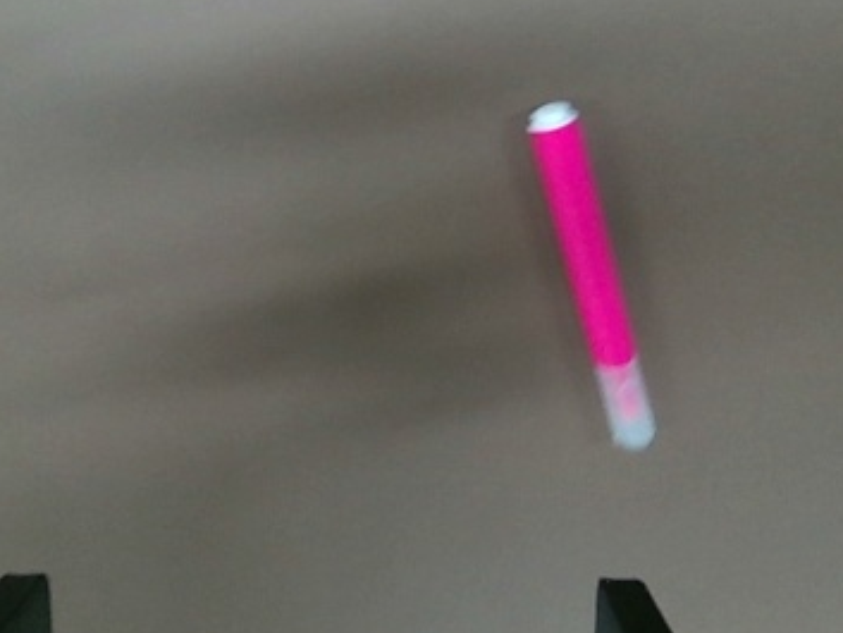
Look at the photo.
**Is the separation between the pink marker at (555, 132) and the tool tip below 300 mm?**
yep

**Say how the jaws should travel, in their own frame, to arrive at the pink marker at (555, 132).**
right by 66 mm, up by 88 mm and forward by 149 mm

